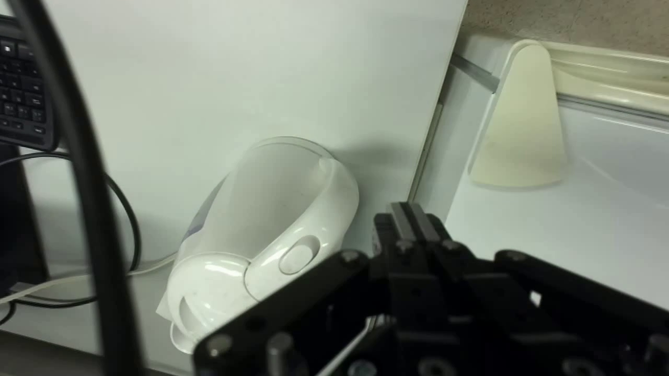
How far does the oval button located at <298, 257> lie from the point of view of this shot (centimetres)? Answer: 26.1
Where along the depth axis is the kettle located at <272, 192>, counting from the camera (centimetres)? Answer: 33.4
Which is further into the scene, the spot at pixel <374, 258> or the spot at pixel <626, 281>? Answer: spot at pixel <626, 281>
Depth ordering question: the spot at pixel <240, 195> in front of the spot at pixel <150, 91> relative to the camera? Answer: Yes
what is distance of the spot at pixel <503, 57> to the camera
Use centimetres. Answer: 29.2
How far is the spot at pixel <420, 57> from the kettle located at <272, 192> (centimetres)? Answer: 21.9
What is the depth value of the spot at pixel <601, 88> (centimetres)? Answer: 28.4
